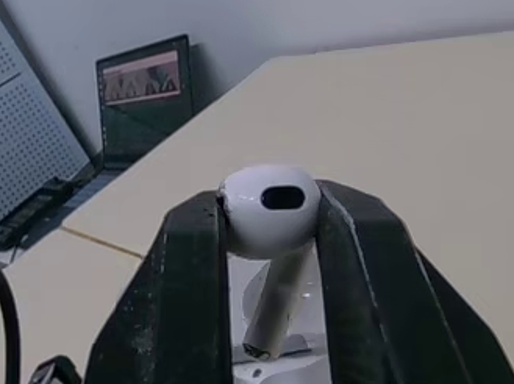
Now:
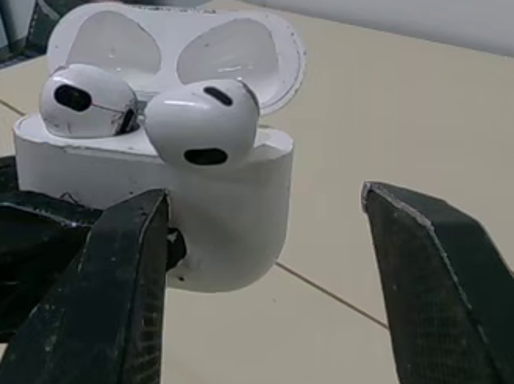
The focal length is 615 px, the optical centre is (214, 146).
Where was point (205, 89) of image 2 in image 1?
moved
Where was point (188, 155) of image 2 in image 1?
moved
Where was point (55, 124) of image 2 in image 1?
moved
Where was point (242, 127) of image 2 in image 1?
moved
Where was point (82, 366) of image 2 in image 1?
on the gripper
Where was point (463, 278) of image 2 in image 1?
on the gripper
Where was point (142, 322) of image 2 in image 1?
on the gripper
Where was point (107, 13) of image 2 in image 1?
moved
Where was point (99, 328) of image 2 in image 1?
on the gripper
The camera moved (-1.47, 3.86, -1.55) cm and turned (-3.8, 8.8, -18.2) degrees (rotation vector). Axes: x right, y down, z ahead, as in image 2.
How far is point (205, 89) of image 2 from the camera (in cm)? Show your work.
Match in image 1: it moved, so can't triangulate
Estimated depth ≈ 10.2 cm
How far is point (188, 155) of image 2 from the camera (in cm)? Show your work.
Match in image 1: it moved, so can't triangulate
Estimated depth ≈ 10.4 cm
